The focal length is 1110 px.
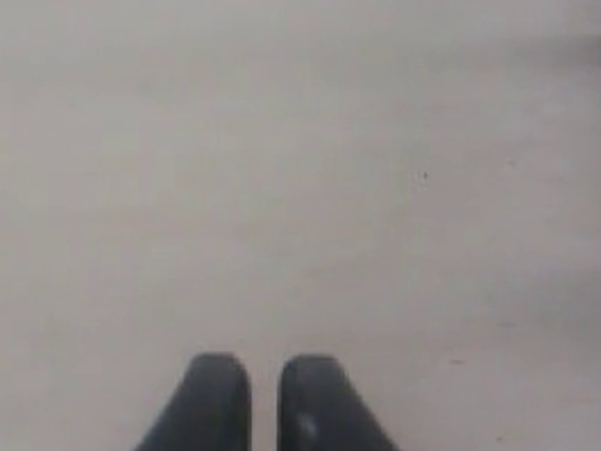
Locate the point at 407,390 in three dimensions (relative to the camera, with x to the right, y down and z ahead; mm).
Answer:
(33, 51, 348)

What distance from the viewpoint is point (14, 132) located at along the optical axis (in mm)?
489

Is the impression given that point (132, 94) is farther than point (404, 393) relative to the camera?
Yes

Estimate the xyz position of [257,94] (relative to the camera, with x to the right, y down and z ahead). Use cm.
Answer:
(-1.9, -5.9, 49.8)

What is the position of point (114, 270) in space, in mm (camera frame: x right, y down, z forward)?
(-68, 17, 407)

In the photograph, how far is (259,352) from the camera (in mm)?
368

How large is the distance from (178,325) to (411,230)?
94 mm

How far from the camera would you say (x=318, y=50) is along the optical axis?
1.715 ft

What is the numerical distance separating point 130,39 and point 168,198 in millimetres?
140

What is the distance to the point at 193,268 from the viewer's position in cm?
40.5

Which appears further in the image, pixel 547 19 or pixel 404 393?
pixel 547 19

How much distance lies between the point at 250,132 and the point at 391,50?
0.088 m

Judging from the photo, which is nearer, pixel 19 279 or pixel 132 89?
pixel 19 279

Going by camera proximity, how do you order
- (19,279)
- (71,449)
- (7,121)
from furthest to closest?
1. (7,121)
2. (19,279)
3. (71,449)

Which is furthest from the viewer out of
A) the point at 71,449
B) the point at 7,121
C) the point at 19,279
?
the point at 7,121

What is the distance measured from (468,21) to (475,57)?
0.035 meters

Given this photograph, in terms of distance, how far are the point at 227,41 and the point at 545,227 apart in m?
0.202

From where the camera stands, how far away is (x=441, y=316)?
374 millimetres

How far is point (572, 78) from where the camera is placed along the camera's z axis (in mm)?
486

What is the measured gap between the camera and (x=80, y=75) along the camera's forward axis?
52.4 cm

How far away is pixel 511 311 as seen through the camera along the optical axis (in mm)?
373

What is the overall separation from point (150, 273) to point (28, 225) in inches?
2.41

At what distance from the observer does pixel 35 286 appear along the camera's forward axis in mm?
404
